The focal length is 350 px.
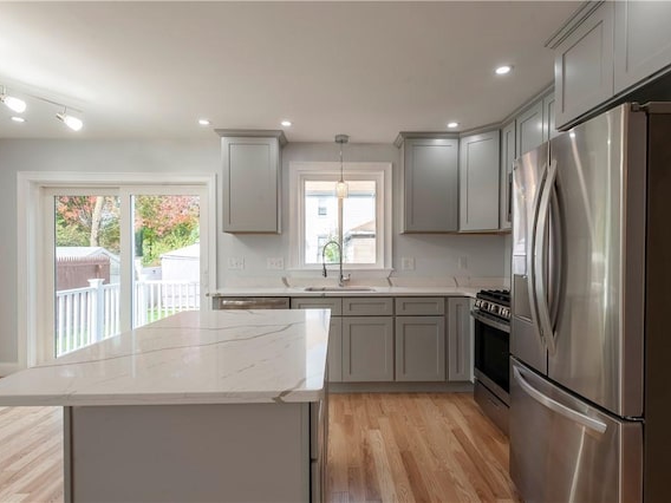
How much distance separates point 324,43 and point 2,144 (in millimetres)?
3816

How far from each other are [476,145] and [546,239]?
2.08 meters

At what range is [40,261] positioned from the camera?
380 centimetres

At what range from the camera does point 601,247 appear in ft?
3.86

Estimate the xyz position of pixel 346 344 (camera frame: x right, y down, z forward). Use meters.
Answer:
(0.11, 0.83, 3.11)

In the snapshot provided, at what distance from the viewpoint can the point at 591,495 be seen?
1.22m

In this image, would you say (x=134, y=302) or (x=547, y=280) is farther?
(x=134, y=302)

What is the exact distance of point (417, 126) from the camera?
10.4ft

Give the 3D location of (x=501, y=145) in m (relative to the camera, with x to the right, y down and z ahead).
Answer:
(1.49, -0.95, 3.04)

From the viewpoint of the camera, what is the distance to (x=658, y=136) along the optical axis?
1102 mm

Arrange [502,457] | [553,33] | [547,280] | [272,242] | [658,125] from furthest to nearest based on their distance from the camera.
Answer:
[272,242] > [502,457] > [553,33] > [547,280] > [658,125]

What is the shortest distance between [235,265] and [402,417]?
7.26 feet

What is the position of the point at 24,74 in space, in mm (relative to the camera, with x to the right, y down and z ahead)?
(-2004, -1140, 2332)

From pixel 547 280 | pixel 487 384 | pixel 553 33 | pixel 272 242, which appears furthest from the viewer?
pixel 272 242

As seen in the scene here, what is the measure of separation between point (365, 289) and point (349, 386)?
907 millimetres

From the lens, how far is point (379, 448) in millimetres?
2239

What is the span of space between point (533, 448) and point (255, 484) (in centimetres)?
130

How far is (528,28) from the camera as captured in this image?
5.64ft

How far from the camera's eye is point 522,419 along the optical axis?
65.3 inches

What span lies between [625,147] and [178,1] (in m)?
1.91

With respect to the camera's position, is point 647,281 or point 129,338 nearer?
point 647,281

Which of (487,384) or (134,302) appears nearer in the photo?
(487,384)

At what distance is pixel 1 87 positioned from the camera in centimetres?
252
